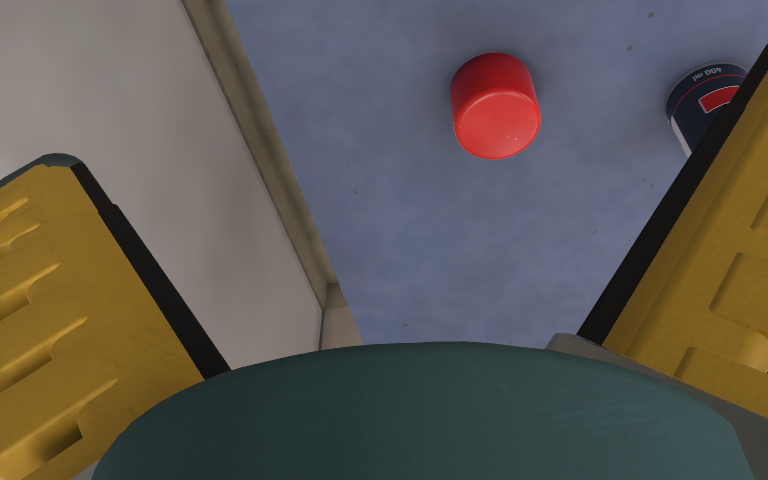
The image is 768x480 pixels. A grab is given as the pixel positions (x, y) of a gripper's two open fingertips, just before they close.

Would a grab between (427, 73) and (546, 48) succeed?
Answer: No

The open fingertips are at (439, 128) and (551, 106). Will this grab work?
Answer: Yes

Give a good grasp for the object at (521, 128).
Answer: [[438, 115], [549, 90]]

